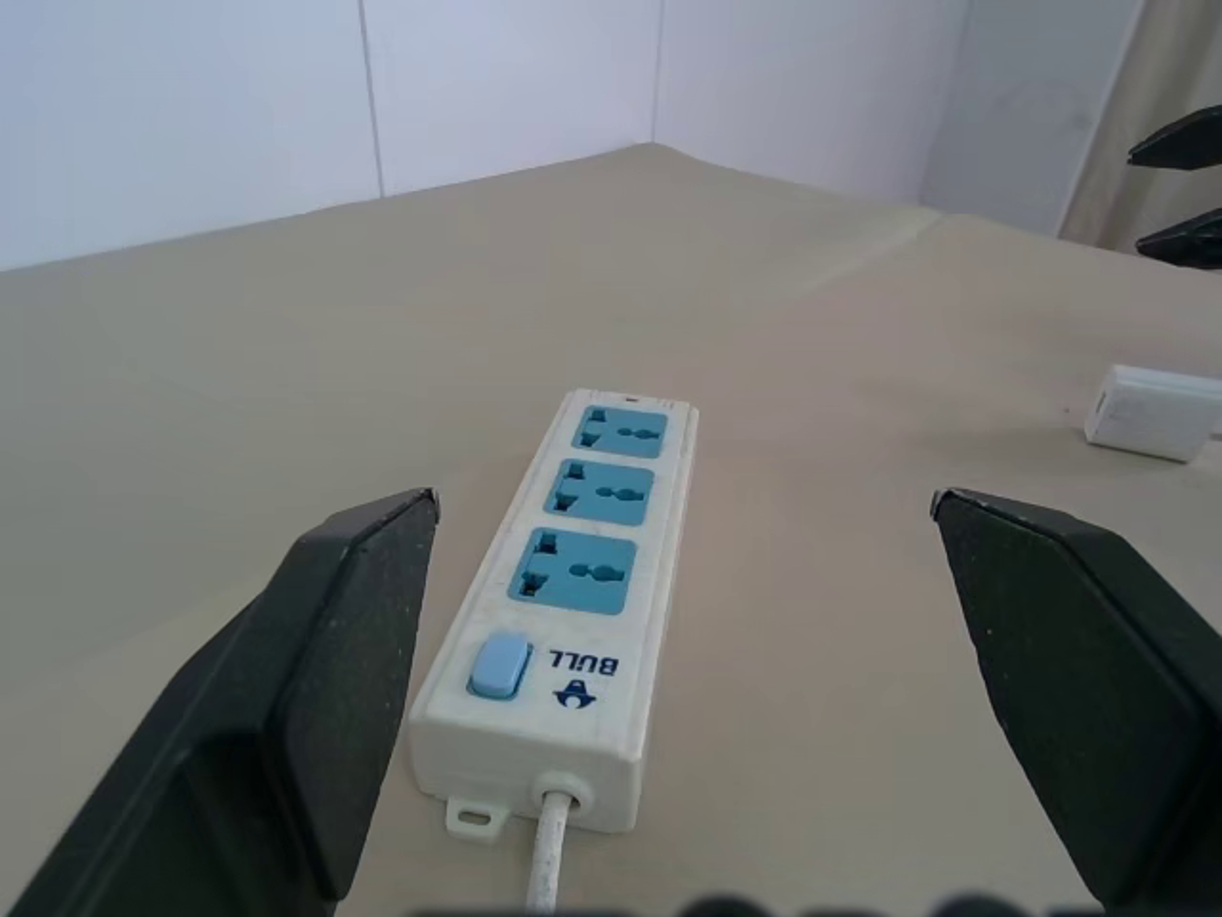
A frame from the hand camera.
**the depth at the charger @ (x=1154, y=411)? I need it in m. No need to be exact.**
0.34 meters or so.

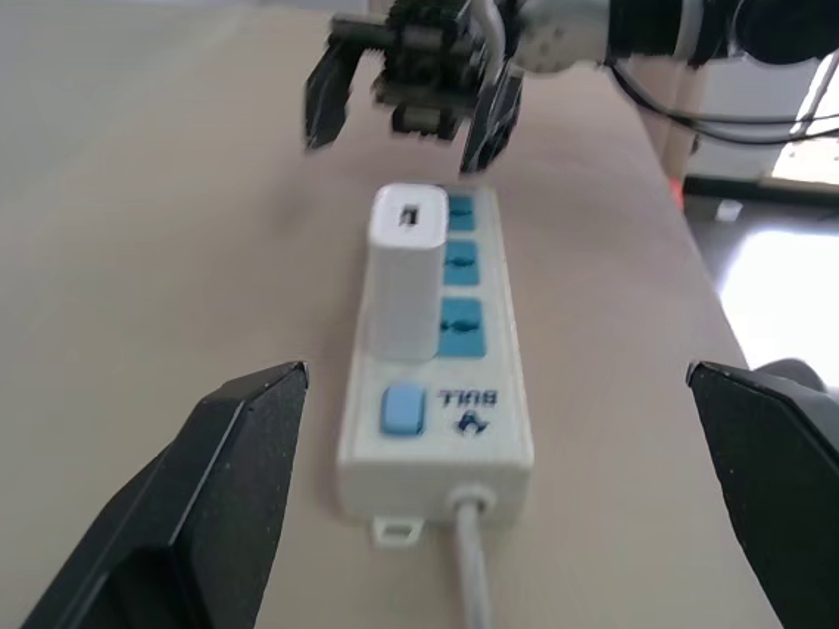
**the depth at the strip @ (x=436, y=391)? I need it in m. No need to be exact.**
0.19 meters or so.

